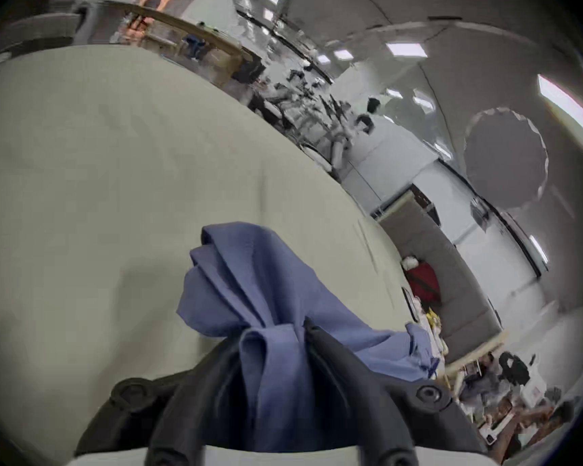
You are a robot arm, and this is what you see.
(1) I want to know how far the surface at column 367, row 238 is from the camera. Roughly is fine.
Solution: About 0.7 metres
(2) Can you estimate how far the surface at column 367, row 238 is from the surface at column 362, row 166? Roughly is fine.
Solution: About 3.0 metres
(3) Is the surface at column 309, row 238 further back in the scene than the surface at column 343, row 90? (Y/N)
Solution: N
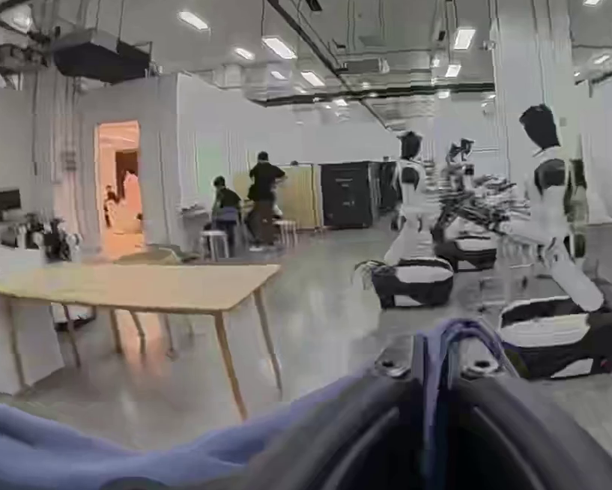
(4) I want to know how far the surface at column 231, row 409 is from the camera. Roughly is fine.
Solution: About 2.4 metres
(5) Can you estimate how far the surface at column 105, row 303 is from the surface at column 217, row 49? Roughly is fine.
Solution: About 7.6 metres
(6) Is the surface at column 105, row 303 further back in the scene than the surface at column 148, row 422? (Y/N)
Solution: N
